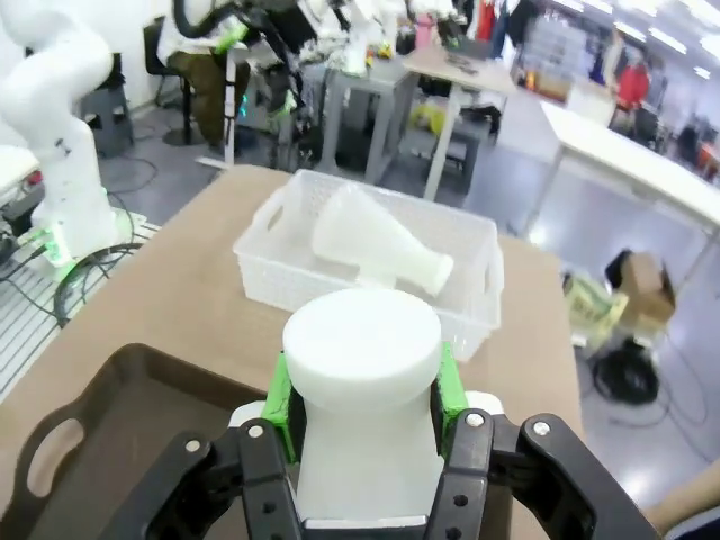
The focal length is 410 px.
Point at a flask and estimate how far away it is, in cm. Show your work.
Position in the image: (377, 251)
Edge pixels: (320, 209), (437, 292)
Size in the image = √((437 − 320)² + (292 − 209)²) = 143 px
Real size ≈ 17.2 cm
Depth = focal length × real size / size in the image = 410 × 17.2 / 143 = 49.3 cm
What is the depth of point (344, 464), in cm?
12.2
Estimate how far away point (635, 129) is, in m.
3.924
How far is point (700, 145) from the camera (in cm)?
401.0
